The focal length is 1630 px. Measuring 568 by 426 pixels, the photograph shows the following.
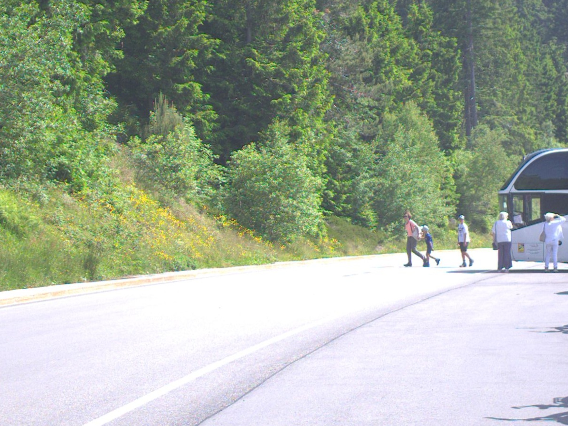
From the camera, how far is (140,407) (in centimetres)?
1238

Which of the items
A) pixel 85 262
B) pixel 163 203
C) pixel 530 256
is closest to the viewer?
pixel 85 262

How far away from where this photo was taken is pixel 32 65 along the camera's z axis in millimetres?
45485

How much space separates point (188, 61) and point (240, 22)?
12.7ft

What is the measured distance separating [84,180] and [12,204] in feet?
28.7

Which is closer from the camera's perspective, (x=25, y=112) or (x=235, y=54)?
(x=25, y=112)

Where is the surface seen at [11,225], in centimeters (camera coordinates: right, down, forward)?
(-671, 31, 4013)

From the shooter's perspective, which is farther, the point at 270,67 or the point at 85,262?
the point at 270,67

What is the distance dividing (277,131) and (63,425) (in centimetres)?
6040

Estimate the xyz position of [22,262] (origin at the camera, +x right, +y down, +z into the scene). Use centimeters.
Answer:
(-600, 113, 3739)

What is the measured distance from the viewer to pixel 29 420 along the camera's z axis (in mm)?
11786

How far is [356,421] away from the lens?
11.2 metres

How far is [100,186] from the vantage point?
49.8 meters

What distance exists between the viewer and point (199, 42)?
71214 millimetres

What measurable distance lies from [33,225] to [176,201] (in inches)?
641

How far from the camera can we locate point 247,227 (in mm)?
61923

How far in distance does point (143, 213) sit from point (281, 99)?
20.5 meters

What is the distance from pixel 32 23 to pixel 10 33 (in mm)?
2912

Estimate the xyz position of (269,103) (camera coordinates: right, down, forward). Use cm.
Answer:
(-63, -480, 7187)

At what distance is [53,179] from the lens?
157 ft

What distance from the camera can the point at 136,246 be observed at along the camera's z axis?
154 feet

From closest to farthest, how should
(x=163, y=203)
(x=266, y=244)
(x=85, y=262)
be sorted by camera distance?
(x=85, y=262)
(x=163, y=203)
(x=266, y=244)

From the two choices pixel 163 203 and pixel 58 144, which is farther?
pixel 163 203
